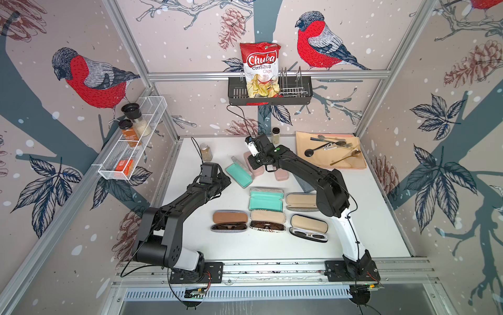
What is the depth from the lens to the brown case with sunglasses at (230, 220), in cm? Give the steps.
Opposite edges: (211, 220), (248, 220)
True span: about 16.9 cm
Span in the image = 248 - 211 = 37 px
Focal length: about 190 px
Distance = focal length * true span / span in the image = 190 * 16.9 / 37 = 86.8 cm
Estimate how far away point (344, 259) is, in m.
0.679
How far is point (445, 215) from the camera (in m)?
0.699
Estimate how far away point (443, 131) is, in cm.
70.1
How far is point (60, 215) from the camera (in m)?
0.529
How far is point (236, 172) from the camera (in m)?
1.052
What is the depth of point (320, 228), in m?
0.840
